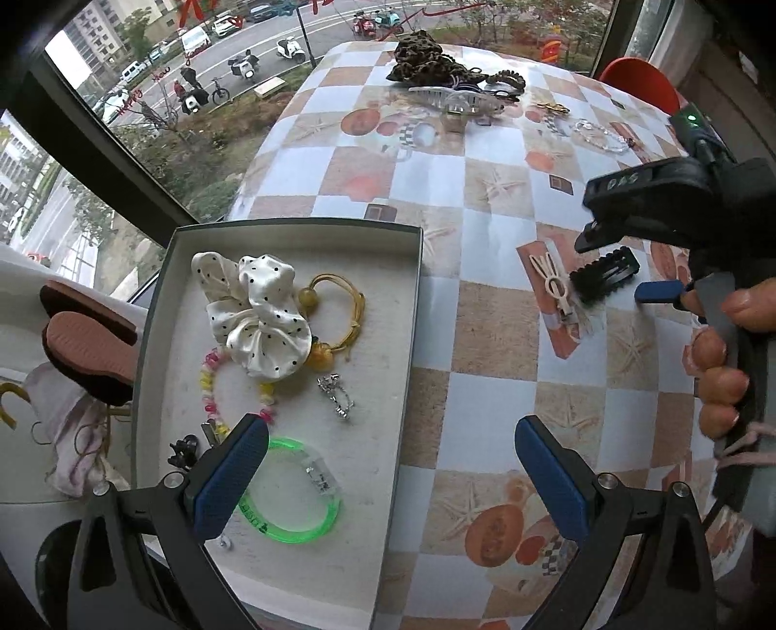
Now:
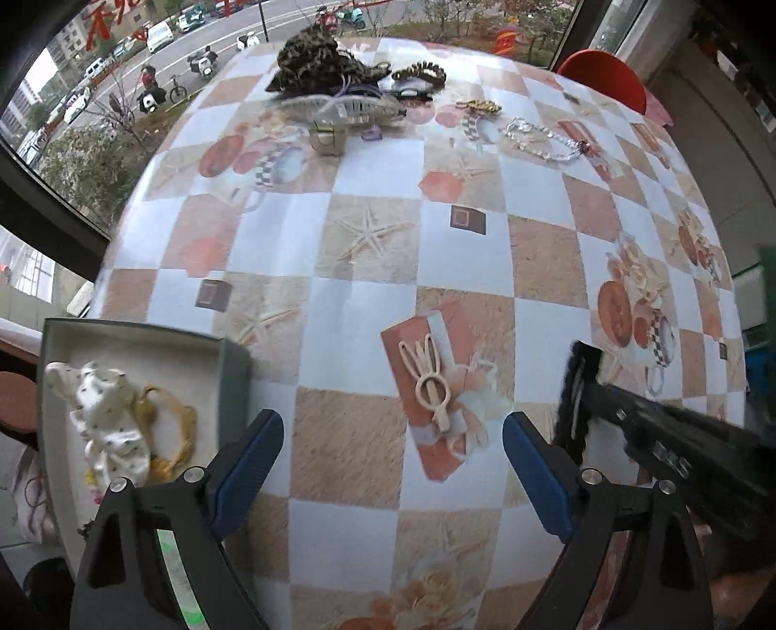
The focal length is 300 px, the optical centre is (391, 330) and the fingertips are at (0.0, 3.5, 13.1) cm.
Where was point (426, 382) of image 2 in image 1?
[551, 281]
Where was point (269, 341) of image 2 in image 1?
[433, 249]
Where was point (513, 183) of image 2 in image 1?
[585, 164]
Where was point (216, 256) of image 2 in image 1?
[376, 188]
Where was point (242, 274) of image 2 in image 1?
[404, 202]
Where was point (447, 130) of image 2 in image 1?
[535, 123]
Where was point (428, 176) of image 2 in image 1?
[529, 154]
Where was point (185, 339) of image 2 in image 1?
[374, 235]
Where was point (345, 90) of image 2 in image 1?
[456, 86]
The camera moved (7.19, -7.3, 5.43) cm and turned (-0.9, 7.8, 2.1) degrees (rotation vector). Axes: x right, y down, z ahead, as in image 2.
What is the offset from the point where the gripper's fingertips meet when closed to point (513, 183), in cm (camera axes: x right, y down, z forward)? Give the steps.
In image 1: (585, 164)
Lens distortion: too large to triangulate
Depth ≈ 20.4 cm
Right of the camera ≈ 9.7 cm
Down from the camera ≈ -11.7 cm
Offset = (right, down, depth) - fingertips = (9.7, -11.7, 20.4) - (0.0, 3.5, 13.1) = (9.7, -15.2, 7.3) cm
Between the fingers? no
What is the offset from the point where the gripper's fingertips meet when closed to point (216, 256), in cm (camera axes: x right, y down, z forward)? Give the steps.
In image 1: (376, 188)
Lens distortion: too large to triangulate
Depth ≈ 17.6 cm
Right of the camera ≈ -12.0 cm
Down from the camera ≈ -5.1 cm
Offset = (right, down, depth) - fingertips = (-12.0, -5.1, 17.6) - (0.0, 3.5, 13.1) = (-12.0, -8.6, 4.5) cm
Between the fingers? no
